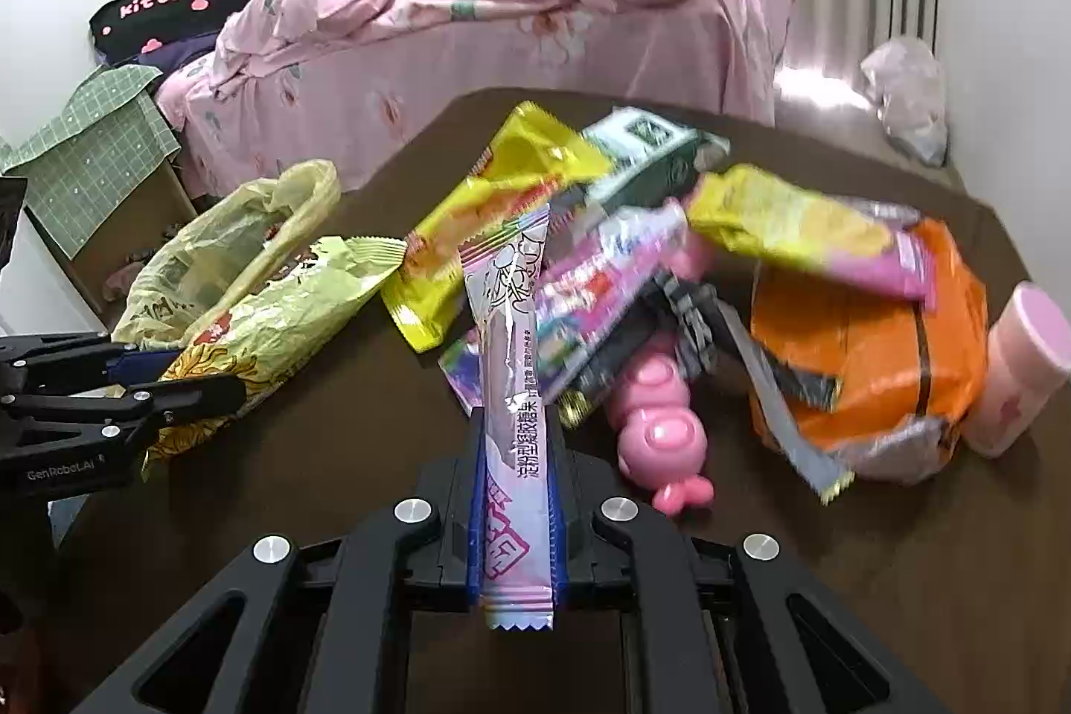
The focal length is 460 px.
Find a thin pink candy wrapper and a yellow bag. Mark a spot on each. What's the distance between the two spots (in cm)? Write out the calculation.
Thin pink candy wrapper: pixel (501, 262), depth ≈ 13.2 cm
Yellow bag: pixel (534, 158), depth ≈ 22.0 cm
Gap across the image ≈ 6.3 cm
Depth gap = 22.0 - 13.2 = 8.8 cm
Straight-line distance = sqrt(gap across the image^2 + depth gap^2) = sqrt(6.3^2 + 8.8^2) = 10.8 cm
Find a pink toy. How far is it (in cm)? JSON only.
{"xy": [662, 440], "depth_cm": 13.8}
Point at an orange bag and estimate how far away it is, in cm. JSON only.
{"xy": [906, 363], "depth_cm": 12.4}
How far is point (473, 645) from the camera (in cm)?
11.6
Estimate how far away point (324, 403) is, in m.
0.188
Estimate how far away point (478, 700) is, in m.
0.103
